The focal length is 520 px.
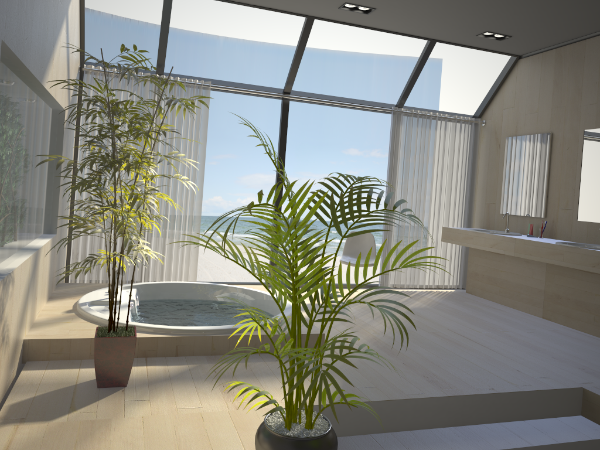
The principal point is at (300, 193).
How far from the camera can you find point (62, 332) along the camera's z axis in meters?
3.08

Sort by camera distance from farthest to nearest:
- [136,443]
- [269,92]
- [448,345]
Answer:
[269,92] → [448,345] → [136,443]

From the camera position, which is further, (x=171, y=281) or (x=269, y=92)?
(x=269, y=92)

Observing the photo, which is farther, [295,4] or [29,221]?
[295,4]

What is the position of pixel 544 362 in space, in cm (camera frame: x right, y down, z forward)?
(171, 118, 363)

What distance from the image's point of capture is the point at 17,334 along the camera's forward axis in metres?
2.71

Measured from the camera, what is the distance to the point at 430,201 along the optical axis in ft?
20.0

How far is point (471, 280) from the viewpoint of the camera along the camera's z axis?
6.13 metres

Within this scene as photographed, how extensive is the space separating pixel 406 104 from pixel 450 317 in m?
12.3

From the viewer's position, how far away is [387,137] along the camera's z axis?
16.3m

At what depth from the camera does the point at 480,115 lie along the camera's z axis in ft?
20.8

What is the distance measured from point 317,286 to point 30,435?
137 centimetres

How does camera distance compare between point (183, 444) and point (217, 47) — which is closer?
point (183, 444)

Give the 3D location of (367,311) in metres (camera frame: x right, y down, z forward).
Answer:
(0.62, 1.09, 4.81)

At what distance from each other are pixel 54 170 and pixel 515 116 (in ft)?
15.5

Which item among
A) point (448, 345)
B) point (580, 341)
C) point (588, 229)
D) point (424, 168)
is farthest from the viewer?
point (424, 168)

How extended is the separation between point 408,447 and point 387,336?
55.7 inches

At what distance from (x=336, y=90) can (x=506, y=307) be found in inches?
461

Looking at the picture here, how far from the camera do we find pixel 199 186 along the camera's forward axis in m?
5.26

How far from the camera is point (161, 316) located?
4.03 metres

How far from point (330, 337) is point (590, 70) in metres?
3.53

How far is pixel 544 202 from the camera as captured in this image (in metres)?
5.29

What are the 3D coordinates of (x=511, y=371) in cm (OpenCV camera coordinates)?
(137, 116, 337)
